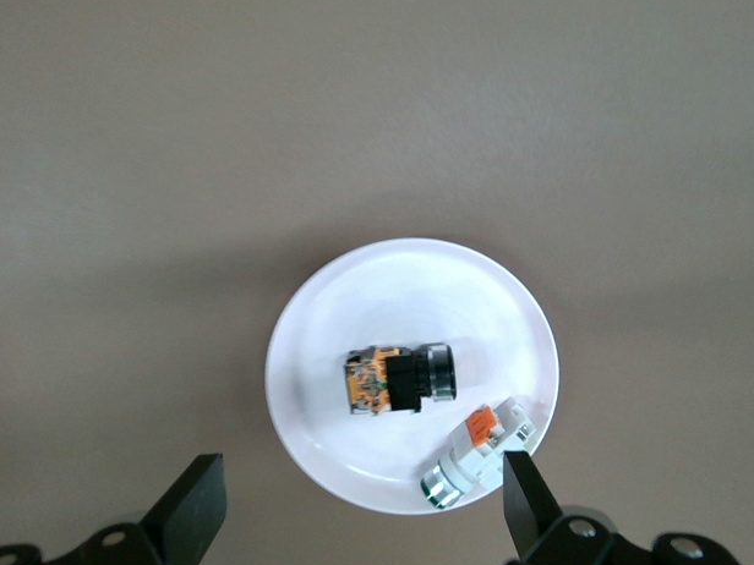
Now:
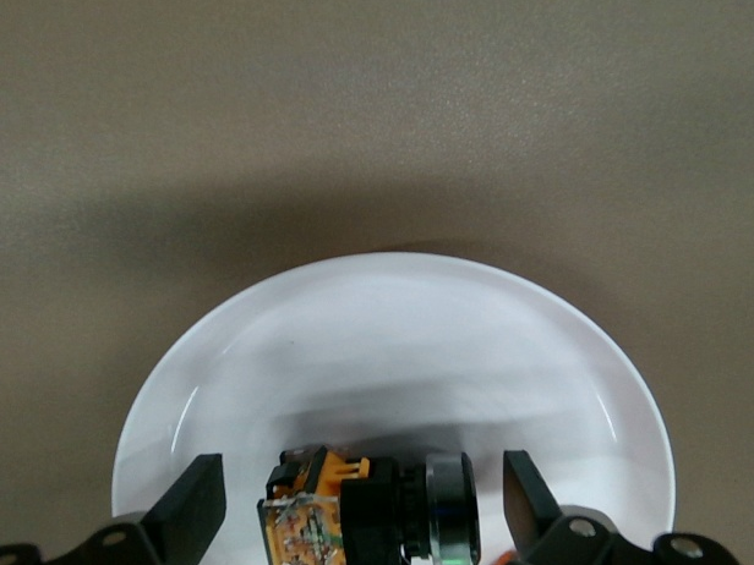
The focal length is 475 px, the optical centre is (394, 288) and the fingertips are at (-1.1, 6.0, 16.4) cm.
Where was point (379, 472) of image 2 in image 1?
[404, 352]
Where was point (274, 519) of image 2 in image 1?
[352, 374]
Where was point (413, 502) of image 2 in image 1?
[421, 365]
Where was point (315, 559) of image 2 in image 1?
[373, 395]
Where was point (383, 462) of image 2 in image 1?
[406, 350]
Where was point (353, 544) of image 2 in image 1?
[392, 386]
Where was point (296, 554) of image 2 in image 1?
[363, 394]
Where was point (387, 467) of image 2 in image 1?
[408, 352]
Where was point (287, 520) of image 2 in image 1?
[358, 375]
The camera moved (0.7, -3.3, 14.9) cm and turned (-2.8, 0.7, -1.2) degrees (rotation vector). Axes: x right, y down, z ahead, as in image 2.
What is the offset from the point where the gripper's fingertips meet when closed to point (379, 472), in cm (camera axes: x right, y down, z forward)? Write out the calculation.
In image 1: (404, 352)
Lens distortion: small
Corrected for the turn = (404, 352) rotated by (2.8, -0.7, 1.2) degrees = (397, 329)
Parallax in y = 329 - 472 = -143 px
Pixels from centre = 329 - 288 = 41 px
Depth = (focal length × move down - pixels from centre × move ahead) / parallax = (475 × (-3.3) - 41 × 14.9) / (-143) = (-1567.5 - 610.9) / (-143) = -2178.4 / (-143) = 15.2 cm
Right of the camera = (x - centre x) × depth / focal length = (379 - 394) × 15.2 / 475 = -0.5 cm
Down from the camera = (y - centre y) × depth / focal length = (472 - 288) × 15.2 / 475 = 5.9 cm
Offset = (right, down, depth) - fingertips = (-0.5, 5.9, 15.2) - (-1.1, 6.0, 16.4) = (0.6, -0.1, -1.2) cm
Between the fingers? yes
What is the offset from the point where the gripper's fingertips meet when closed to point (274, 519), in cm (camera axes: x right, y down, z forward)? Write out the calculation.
In image 1: (352, 374)
Lens distortion: small
Corrected for the turn = (352, 374) rotated by (2.8, -0.7, 1.2) degrees = (345, 349)
Parallax in y = 349 - 519 = -170 px
Pixels from centre = 349 - 288 = 61 px
Depth = (focal length × move down - pixels from centre × move ahead) / parallax = (475 × (-3.3) - 61 × 14.9) / (-170) = (-1567.5 - 908.9) / (-170) = -2476.4 / (-170) = 14.6 cm
Right of the camera = (x - centre x) × depth / focal length = (274 - 394) × 14.6 / 475 = -3.7 cm
Down from the camera = (y - centre y) × depth / focal length = (519 - 288) × 14.6 / 475 = 7.1 cm
Offset = (right, down, depth) - fingertips = (-3.7, 7.1, 14.6) - (-1.1, 6.0, 16.4) = (-2.6, 1.1, -1.8) cm
Between the fingers? maybe
